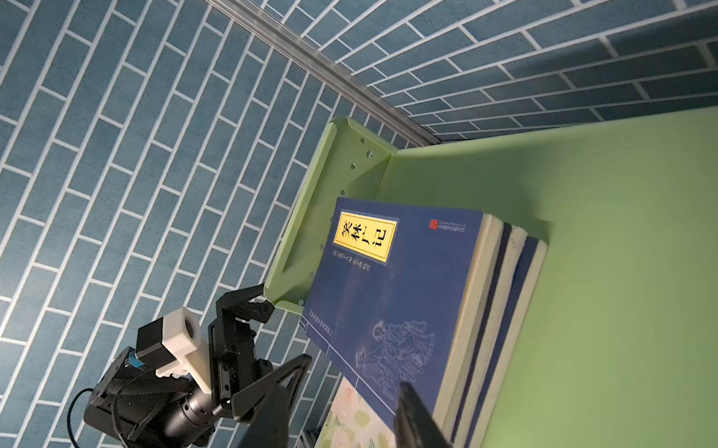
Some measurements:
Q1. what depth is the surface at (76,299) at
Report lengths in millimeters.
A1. 528 mm.

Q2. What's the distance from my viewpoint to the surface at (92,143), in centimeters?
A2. Depth: 50.2 cm.

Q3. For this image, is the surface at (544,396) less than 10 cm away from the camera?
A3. no

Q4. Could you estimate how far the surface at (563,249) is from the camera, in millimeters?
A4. Maybe 196 mm.

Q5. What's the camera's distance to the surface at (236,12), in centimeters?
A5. It's 54.8 cm away.

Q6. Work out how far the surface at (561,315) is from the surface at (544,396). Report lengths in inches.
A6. Just about 1.6 in.

